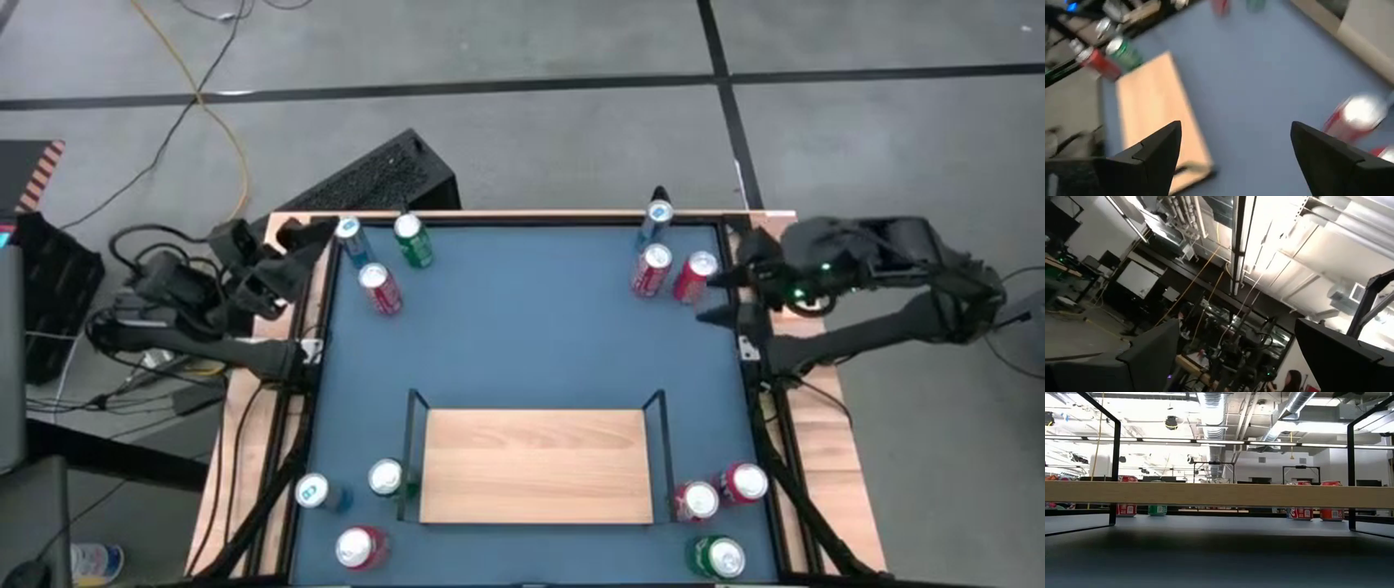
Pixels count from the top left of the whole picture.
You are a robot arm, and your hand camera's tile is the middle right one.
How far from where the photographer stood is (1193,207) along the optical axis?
123.36 inches

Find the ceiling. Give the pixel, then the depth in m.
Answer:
[1274, 278], 3.818 m

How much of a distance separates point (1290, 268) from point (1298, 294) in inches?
40.84

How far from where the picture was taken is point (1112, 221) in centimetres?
438.8

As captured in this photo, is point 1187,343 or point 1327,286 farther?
point 1187,343

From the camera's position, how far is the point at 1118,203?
12.635 feet

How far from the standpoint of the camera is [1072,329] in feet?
10.034

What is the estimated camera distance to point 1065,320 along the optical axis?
3160mm

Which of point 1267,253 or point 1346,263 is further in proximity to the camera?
point 1267,253

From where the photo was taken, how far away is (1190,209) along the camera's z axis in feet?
10.562

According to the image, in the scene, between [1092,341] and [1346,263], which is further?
[1092,341]

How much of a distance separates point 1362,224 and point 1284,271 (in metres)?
1.763

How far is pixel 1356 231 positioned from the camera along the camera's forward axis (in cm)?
166.0

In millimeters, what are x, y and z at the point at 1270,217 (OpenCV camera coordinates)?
(611, -989, 2208)

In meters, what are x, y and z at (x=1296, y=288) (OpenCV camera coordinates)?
(1.599, -0.158, 3.767)

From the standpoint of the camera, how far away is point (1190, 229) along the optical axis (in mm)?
3852

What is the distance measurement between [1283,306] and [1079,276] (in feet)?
15.498

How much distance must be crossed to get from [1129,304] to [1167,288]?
116.8 cm
